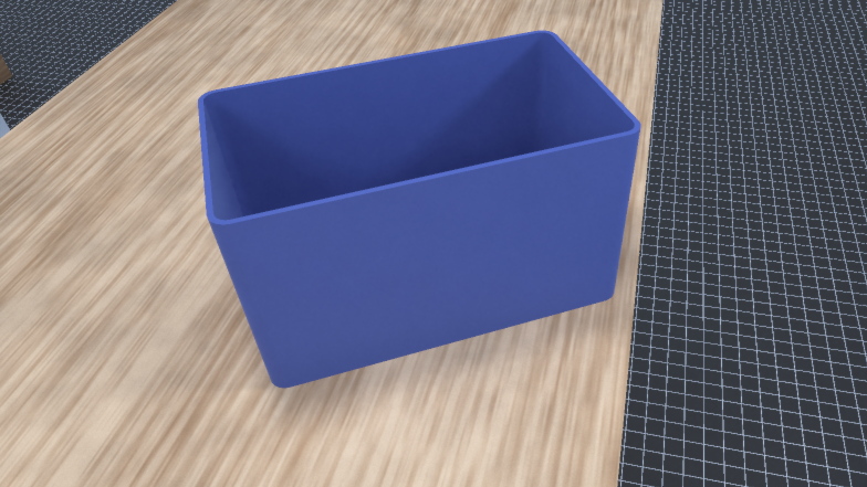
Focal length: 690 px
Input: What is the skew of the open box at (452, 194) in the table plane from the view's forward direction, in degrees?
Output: ~78 degrees
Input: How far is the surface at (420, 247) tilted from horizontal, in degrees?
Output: ~90 degrees
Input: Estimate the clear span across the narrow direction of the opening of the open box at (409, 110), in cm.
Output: ~13.5 cm
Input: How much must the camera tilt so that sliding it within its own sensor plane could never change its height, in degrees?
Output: ~48 degrees
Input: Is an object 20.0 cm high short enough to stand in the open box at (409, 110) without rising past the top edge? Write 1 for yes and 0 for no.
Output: 0
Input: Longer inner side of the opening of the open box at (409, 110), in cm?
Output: ~23.9 cm
